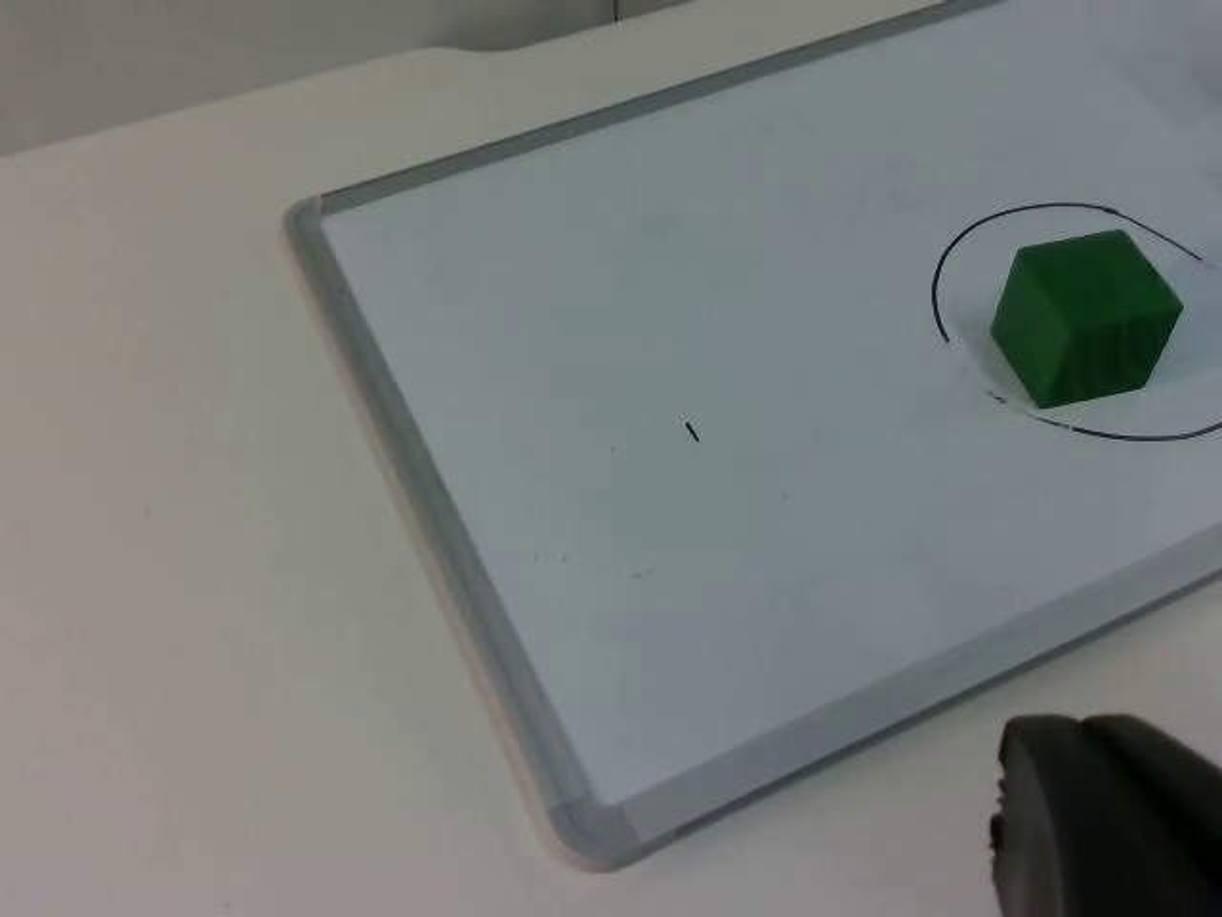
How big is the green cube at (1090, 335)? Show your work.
Real size ≈ 6.8 cm
Edges: (1072, 240), (1103, 396)
Apparent size = √((1103 - 1072)² + (396 - 240)²) = 159 px
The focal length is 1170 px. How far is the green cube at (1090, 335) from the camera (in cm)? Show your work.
Distance from the camera = focal length × real size / apparent size = 1170 × 6.8 / 159 = 50.0 cm
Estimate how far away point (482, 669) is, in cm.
44.0
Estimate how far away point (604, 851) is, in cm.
39.2
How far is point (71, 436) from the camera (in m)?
0.526
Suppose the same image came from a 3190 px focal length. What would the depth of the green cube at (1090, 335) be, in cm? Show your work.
Distance from the camera = focal length × real size / apparent size = 3190 × 6.8 / 159 = 136.4 cm
